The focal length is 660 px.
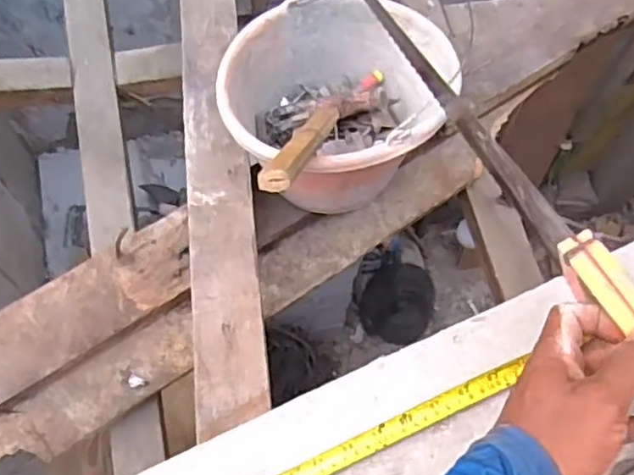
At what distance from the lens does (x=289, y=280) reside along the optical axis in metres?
0.793

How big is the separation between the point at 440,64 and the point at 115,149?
0.427 meters

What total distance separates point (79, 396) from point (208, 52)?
0.425m

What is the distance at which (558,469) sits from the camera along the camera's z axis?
1.087ft

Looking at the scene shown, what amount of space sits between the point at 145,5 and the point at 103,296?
1593mm

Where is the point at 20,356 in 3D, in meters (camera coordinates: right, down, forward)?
(-0.315, 0.127, 0.688)

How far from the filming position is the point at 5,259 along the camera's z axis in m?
2.017

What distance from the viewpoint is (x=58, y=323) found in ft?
2.341

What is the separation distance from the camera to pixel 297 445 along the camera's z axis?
0.519 metres

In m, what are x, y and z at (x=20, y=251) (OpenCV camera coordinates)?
(-1.003, 0.049, 2.209)

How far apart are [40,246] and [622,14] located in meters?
2.108

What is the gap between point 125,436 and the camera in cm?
74.3

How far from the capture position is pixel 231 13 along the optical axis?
0.830 m

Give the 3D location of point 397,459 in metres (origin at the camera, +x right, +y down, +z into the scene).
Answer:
(0.061, 0.170, 0.500)

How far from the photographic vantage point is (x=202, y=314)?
2.103 ft

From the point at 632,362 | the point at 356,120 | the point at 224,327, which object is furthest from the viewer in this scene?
the point at 356,120

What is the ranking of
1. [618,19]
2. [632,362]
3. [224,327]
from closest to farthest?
[632,362] < [224,327] < [618,19]

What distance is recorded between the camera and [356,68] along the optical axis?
0.823 meters

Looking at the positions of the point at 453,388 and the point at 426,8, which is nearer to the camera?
the point at 453,388

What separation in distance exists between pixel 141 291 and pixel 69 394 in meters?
0.136

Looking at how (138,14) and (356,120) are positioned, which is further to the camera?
(138,14)

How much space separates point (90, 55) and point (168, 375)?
0.509 m

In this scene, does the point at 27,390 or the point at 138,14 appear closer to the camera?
the point at 27,390
